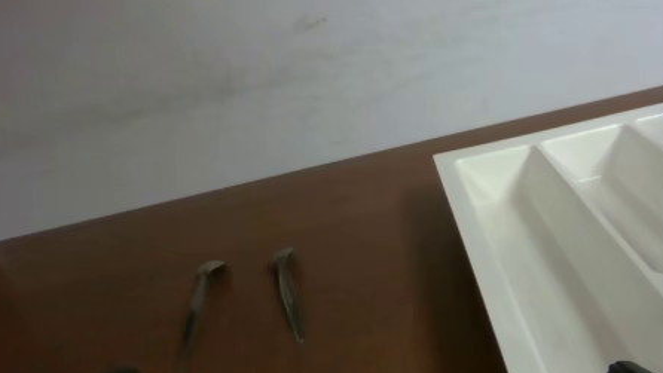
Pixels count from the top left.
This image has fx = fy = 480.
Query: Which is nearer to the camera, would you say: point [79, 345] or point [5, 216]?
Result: Looks like point [79, 345].
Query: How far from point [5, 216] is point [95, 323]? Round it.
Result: They're about 0.32 metres apart.
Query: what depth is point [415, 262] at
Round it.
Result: 0.40 metres, roughly.
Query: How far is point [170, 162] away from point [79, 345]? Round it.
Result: My estimate is 0.27 metres.
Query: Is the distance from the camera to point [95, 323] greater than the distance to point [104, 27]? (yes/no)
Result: No.
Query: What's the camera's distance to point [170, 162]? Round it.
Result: Looks like 0.64 metres.
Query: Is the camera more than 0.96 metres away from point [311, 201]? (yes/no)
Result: No.
